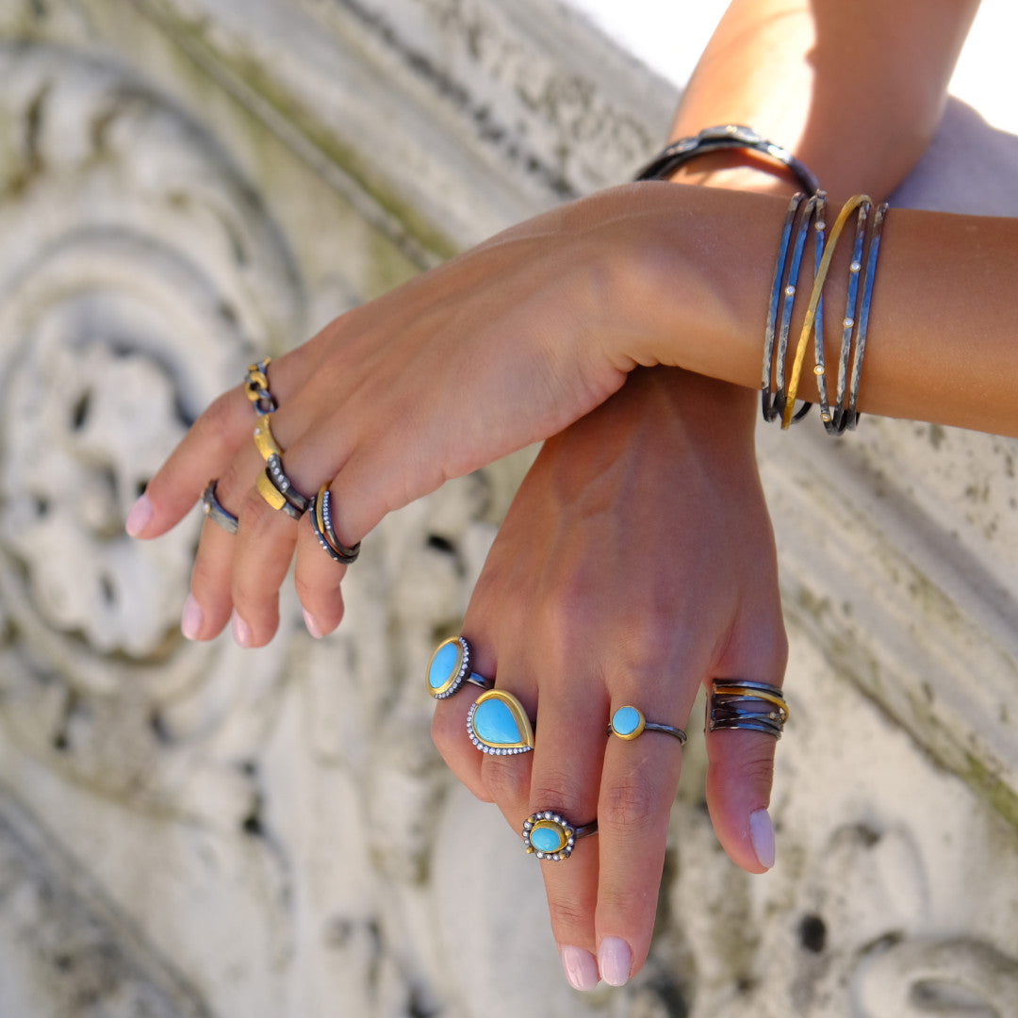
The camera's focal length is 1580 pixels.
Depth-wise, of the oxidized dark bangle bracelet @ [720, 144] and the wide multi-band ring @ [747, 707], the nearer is the wide multi-band ring.
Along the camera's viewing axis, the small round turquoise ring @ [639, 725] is 16in out.
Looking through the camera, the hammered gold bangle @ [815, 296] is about 17in away.
